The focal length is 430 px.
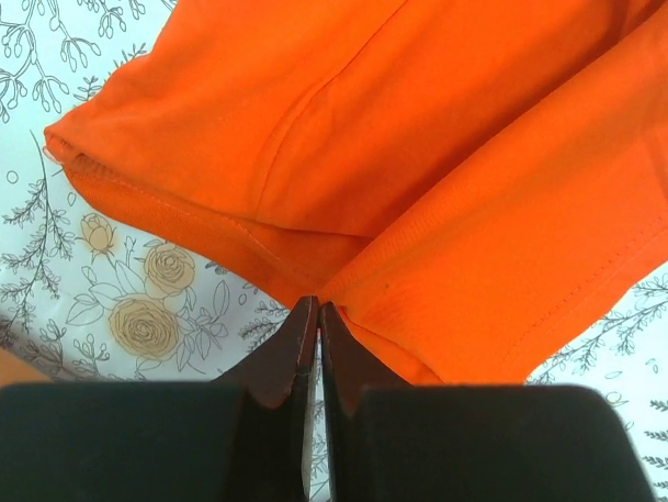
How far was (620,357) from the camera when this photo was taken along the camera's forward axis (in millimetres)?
217

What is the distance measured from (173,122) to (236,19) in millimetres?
47

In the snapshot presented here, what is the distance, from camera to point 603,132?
0.164m

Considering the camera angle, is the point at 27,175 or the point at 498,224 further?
the point at 27,175

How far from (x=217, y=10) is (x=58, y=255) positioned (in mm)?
146

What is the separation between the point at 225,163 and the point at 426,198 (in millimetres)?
85

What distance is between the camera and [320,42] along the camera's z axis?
164 millimetres

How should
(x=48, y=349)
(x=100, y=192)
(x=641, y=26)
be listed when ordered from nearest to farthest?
(x=641, y=26) → (x=100, y=192) → (x=48, y=349)

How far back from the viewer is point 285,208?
18.7 cm

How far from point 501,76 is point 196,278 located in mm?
166

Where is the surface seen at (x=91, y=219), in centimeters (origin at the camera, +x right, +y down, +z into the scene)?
(-12.0, -1.6, 20.9)

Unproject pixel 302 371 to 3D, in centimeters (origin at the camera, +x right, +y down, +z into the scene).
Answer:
(-0.6, 2.4, 8.4)

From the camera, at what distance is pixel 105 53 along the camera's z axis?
0.182 metres

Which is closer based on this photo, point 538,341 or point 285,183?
point 285,183

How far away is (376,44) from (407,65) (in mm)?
15

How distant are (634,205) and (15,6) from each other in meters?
0.275

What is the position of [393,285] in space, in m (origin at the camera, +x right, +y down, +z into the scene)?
(0.025, 0.014, 0.184)

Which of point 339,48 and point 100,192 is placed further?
point 100,192

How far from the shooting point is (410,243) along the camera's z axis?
16.9cm

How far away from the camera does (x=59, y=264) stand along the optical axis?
21.8 centimetres

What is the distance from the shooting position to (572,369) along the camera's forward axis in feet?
0.726

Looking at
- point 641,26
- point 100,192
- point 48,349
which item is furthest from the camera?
point 48,349

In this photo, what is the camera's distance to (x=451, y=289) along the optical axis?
19.1 centimetres
